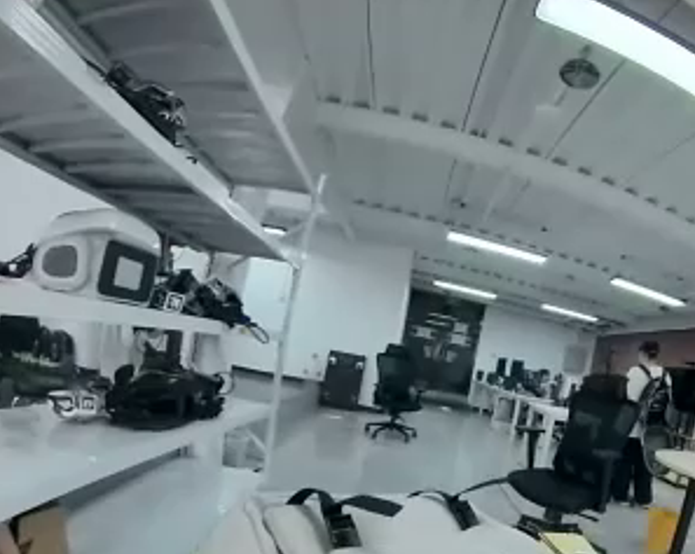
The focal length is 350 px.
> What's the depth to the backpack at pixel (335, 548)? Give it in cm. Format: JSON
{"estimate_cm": 28}
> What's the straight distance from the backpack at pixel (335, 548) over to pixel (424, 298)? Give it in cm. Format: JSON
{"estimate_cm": 521}
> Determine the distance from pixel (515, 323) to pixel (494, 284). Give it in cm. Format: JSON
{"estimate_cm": 68}
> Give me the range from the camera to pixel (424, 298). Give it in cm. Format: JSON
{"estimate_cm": 536}
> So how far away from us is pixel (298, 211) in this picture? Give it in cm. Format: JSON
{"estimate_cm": 550}
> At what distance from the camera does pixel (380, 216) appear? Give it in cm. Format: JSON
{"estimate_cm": 515}
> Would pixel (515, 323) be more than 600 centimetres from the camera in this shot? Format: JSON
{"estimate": false}
